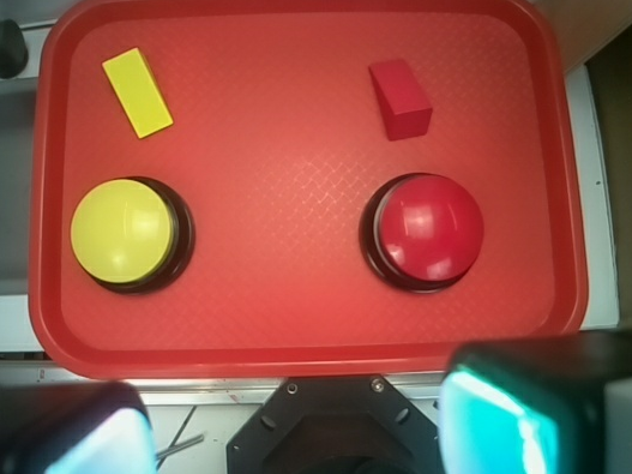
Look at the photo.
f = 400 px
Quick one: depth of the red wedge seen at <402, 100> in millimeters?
~297 mm
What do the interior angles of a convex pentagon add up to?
The interior angles of a convex pentagon add up to 540 degrees.
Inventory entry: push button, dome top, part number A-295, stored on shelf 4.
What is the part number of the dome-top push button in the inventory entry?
The part number is A-295.
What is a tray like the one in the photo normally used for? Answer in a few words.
Carrying food or other items
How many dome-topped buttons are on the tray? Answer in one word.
Two
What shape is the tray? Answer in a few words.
A rectangle with rounded corners
